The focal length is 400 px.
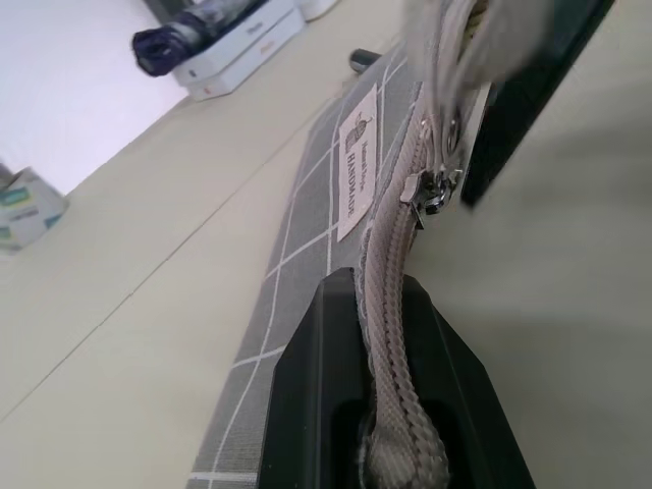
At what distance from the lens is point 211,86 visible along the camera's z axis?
0.52 meters

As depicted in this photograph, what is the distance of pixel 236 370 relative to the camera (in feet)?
0.48

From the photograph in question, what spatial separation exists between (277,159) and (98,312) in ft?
0.54

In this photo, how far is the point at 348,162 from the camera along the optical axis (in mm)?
147

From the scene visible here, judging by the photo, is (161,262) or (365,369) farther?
(161,262)

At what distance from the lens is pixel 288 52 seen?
0.52 metres

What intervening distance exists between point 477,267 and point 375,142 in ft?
0.18

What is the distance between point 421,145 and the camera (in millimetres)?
78

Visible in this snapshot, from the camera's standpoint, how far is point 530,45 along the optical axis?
7.7 centimetres

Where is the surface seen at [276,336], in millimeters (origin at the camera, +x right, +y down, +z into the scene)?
(-16, 30, 136)

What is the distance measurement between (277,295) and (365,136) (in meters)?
0.07

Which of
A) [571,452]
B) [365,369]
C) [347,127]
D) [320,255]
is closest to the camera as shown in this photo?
[365,369]

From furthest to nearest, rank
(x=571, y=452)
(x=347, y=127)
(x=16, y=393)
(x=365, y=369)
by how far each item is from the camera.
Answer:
(x=16, y=393)
(x=347, y=127)
(x=571, y=452)
(x=365, y=369)

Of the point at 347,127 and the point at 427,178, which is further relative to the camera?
the point at 347,127

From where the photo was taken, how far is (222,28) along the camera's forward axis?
0.53 meters

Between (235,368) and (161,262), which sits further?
(161,262)

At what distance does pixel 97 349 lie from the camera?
23.6 centimetres

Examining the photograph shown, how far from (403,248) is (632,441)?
67 millimetres

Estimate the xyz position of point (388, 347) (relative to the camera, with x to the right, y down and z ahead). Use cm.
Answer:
(1.0, 1.5, 6.3)

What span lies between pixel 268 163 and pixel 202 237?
0.07m

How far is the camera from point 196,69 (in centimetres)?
50.9

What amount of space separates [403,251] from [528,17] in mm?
52

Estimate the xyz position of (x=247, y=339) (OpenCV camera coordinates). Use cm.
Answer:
(-3.0, 3.5, 15.5)
